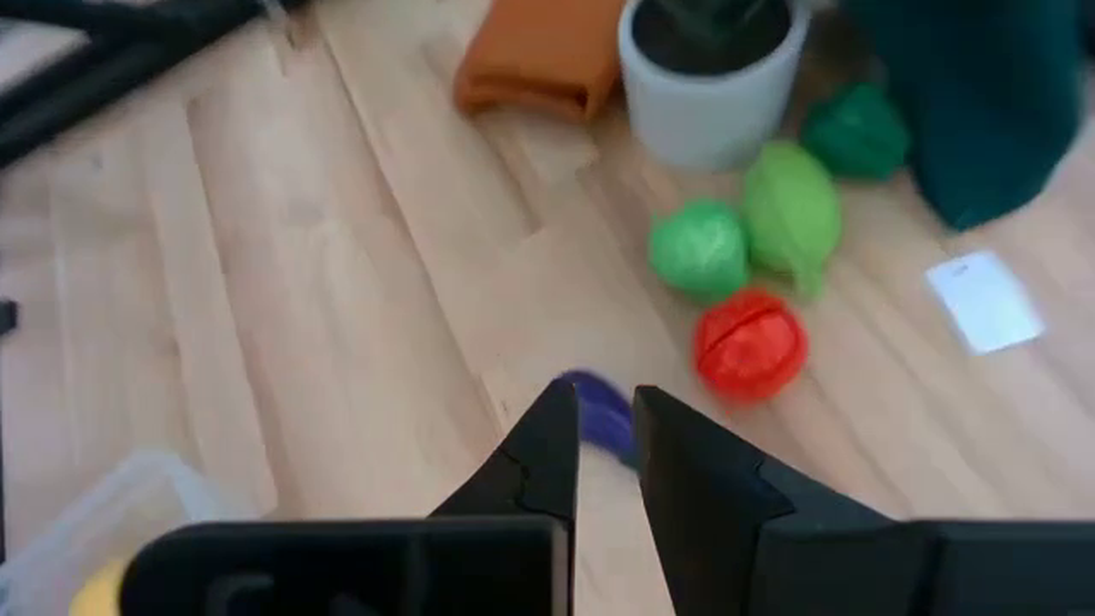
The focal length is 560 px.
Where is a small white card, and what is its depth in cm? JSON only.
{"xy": [976, 283], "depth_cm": 28.5}
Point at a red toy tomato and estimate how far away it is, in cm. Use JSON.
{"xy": [750, 334], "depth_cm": 25.3}
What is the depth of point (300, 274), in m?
0.39
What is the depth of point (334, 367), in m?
0.36
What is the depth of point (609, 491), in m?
0.29
